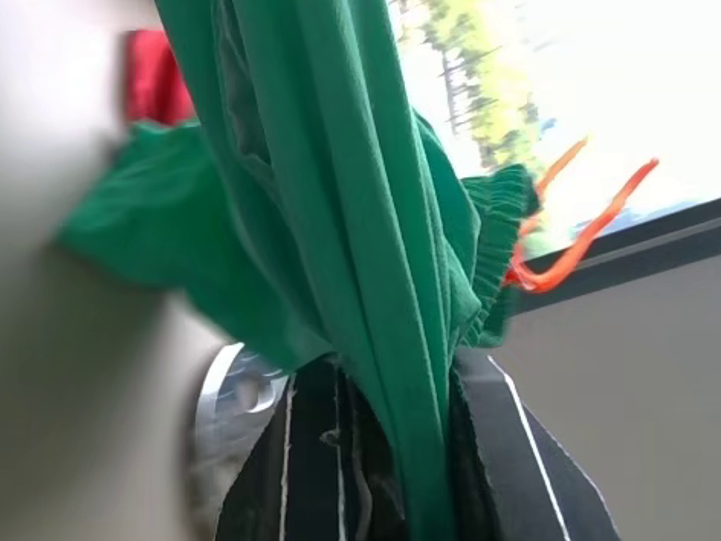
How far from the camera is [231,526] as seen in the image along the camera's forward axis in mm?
60

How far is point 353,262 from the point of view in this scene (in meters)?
0.072

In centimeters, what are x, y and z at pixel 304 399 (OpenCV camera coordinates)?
(-0.7, 1.6, 7.2)

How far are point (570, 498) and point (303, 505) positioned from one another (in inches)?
1.09

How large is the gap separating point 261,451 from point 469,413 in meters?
0.024

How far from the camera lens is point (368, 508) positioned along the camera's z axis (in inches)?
2.53

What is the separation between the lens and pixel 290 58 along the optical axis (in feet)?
0.238

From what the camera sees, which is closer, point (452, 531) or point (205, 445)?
point (452, 531)

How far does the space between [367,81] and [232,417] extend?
13.63 inches

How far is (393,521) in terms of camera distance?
0.065 meters

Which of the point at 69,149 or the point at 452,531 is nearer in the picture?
the point at 452,531

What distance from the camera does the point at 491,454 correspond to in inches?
2.52

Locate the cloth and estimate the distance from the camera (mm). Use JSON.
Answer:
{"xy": [332, 193], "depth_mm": 73}

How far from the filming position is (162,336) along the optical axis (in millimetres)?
381

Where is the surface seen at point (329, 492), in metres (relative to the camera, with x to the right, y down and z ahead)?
(-0.003, 0.023, 0.060)

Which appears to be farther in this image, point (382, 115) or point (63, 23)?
point (63, 23)

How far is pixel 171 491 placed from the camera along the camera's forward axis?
0.341 m

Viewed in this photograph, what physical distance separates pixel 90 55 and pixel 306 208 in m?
0.407
